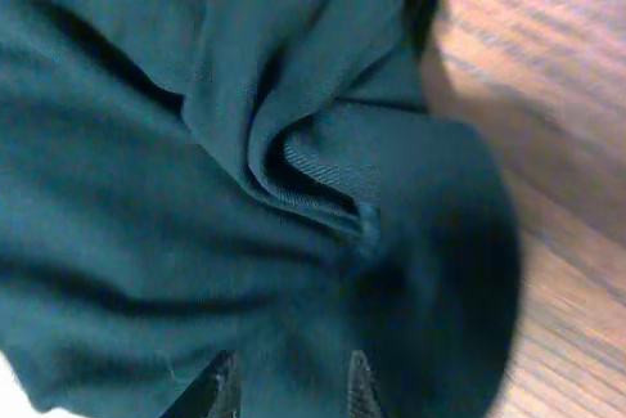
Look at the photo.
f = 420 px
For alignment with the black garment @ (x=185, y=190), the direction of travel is left.
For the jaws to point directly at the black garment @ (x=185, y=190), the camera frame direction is up.
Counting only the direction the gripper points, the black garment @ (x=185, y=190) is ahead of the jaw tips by 0.089 meters.
